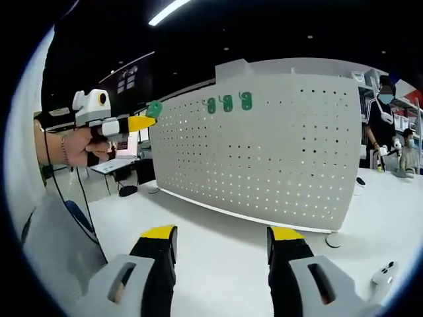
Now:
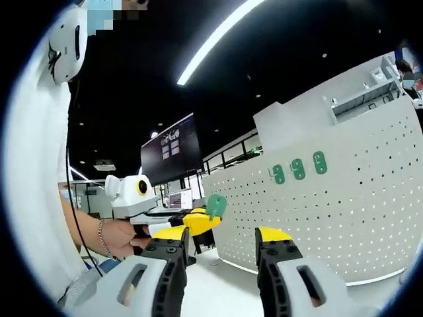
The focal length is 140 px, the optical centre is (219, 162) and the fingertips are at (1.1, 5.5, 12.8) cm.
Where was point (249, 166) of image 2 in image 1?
[189, 96]
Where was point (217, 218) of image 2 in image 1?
[153, 119]
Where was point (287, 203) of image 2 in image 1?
[215, 130]
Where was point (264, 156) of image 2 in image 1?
[203, 90]
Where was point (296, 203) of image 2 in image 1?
[222, 131]
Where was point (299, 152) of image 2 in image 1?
[231, 89]
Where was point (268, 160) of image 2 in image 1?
[205, 94]
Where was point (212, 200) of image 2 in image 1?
[152, 105]
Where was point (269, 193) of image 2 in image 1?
[202, 120]
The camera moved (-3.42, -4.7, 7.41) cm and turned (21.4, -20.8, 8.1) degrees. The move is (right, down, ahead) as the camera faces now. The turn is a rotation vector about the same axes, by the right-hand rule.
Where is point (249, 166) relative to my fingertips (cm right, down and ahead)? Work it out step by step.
Same point in image 1: (189, 96)
Lens distortion: too large to triangulate
Depth by eye: about 37.3 cm
Right of the camera = (x - centre x) * depth / focal length = (249 - 219) * 37.3 / 140 = 8.0 cm
Down from the camera = (y - centre y) * depth / focal length = (166 - 162) * 37.3 / 140 = 1.1 cm
Offset = (right, down, depth) - fingertips = (8.0, 1.1, 37.3) - (1.1, 5.5, 12.8) = (6.9, -4.4, 24.5) cm
Between the fingers? no
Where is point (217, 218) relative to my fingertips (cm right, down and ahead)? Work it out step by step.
Same point in image 1: (153, 119)
Lens distortion: too large to triangulate
Depth by eye: about 17.3 cm
Right of the camera: about -0.3 cm
Down from the camera: about 7.3 cm
Offset = (right, down, depth) - fingertips = (-0.3, 7.3, 17.3) - (1.1, 5.5, 12.8) = (-1.4, 1.8, 4.5) cm
Between the fingers? no
